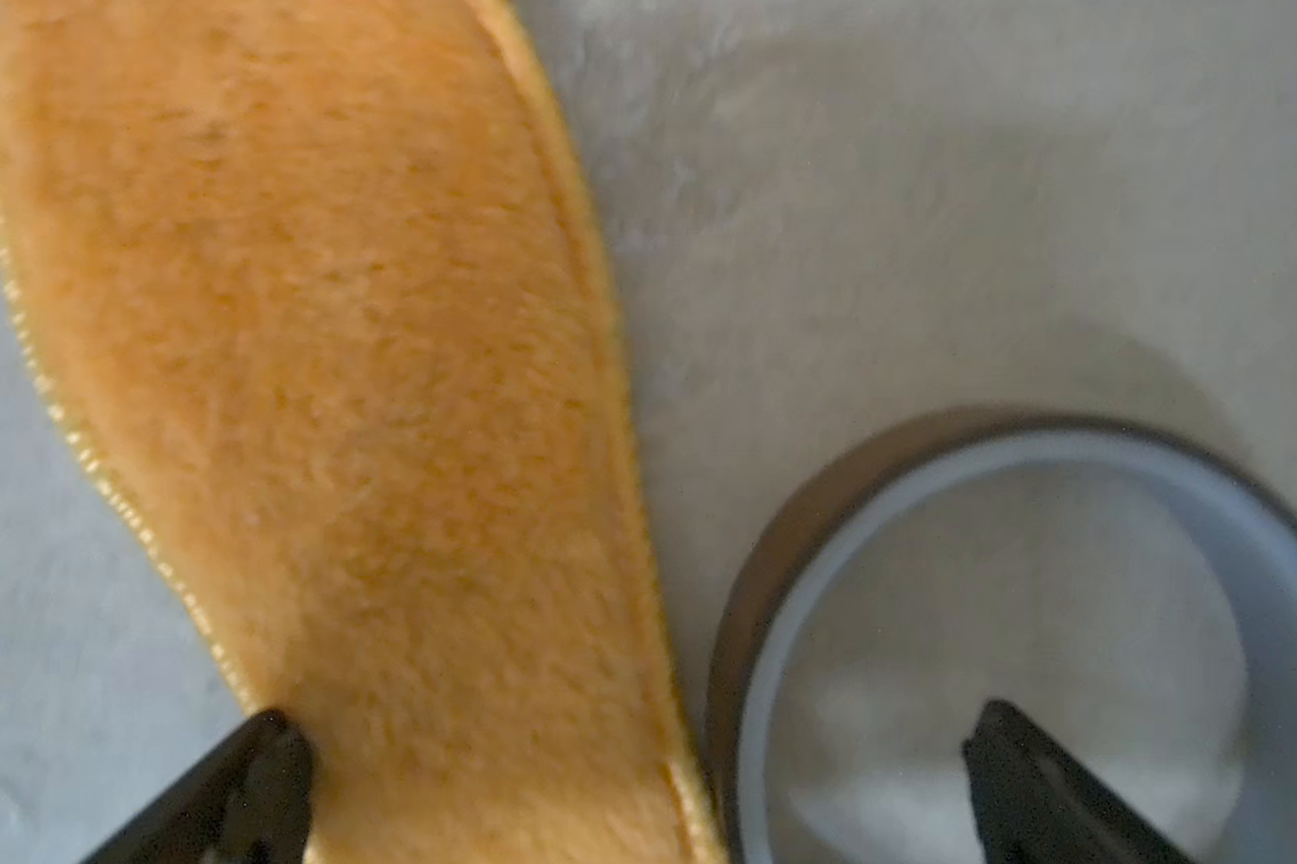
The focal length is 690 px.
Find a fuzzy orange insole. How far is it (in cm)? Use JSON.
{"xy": [304, 261], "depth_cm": 9.2}
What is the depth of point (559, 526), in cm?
9.3
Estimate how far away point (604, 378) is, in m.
0.095
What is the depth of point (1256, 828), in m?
0.099
